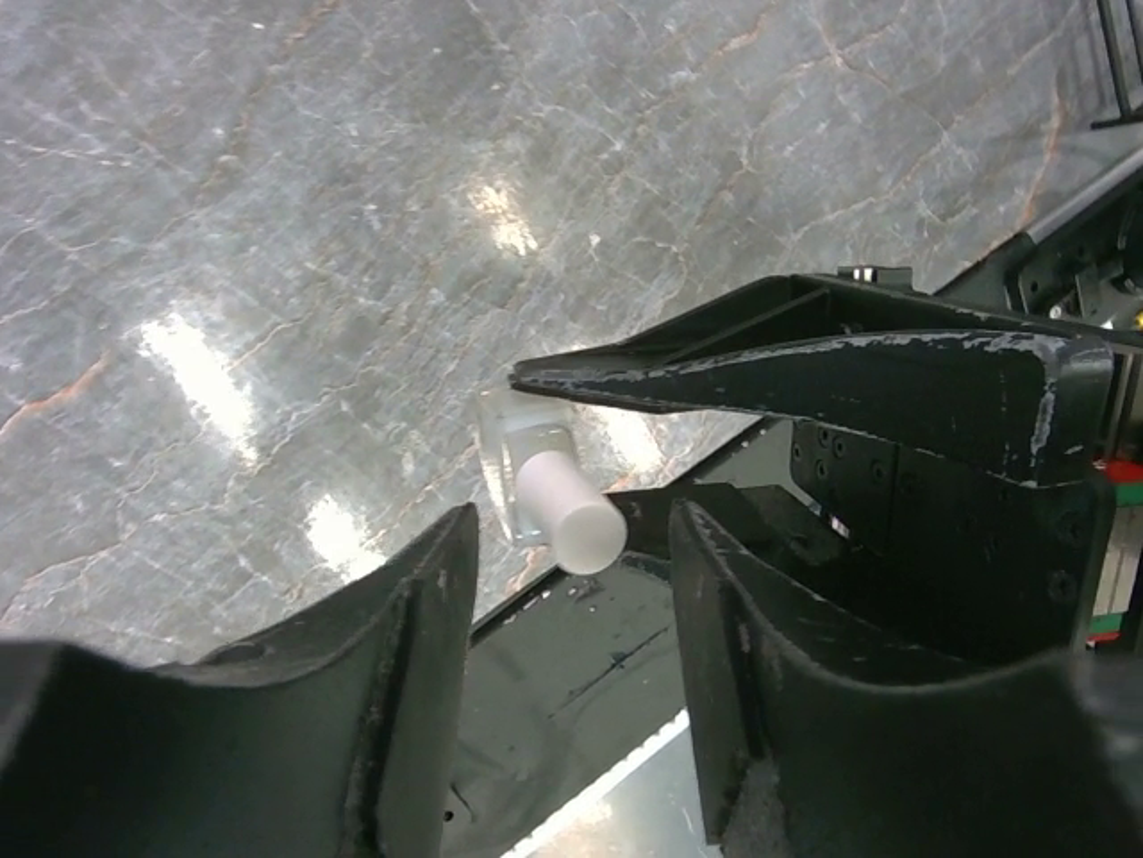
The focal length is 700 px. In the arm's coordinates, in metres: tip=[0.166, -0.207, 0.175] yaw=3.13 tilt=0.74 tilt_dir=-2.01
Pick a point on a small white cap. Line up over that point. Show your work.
Small white cap: at (577, 519)
Spot straight below the gripper: (573, 518)
Offset right in the image ≈ -0.004 m
Offset up in the image ≈ 0.006 m
Image right, in the arm's axes = (cos(yaw), sin(yaw)) = (cos(3.13), sin(3.13)) = (-1.000, 0.012)
Image up, in the arm's axes = (-sin(yaw), cos(yaw)) = (-0.012, -1.000)
Move = offset right · image right + offset up · image up = -0.004 · (-1.000, 0.012) + 0.006 · (-0.012, -1.000) = (0.004, -0.006) m
New position = tip + move = (0.166, -0.207) + (0.004, -0.006) = (0.170, -0.213) m
Length of the move = √(0.004² + (-0.006)²) = 0.007 m
Lined up before moving (within 0.02 m)? 0.007 < 0.02, so yes
